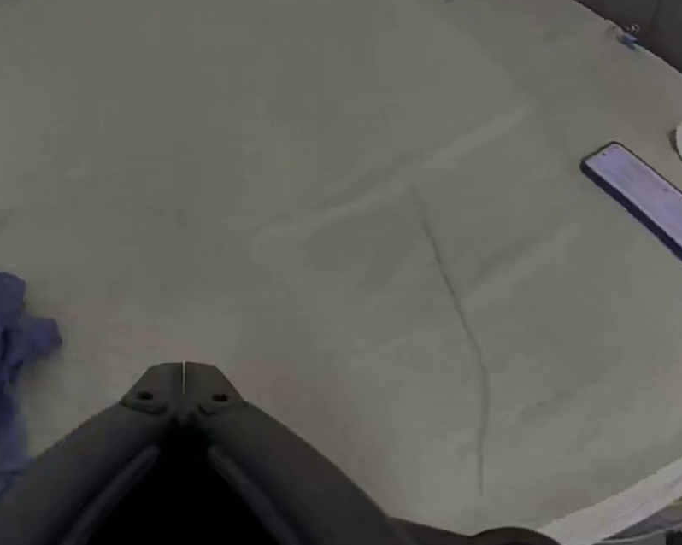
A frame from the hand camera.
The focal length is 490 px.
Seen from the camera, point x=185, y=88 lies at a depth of 50.9 centimetres.
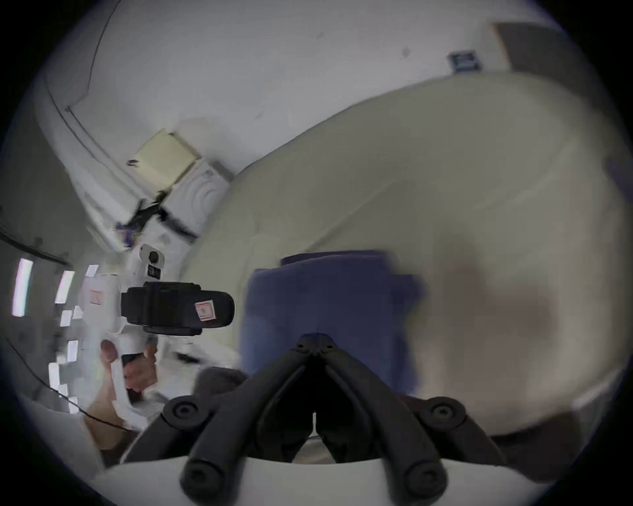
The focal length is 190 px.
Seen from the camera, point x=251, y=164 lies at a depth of 127.1 centimetres.
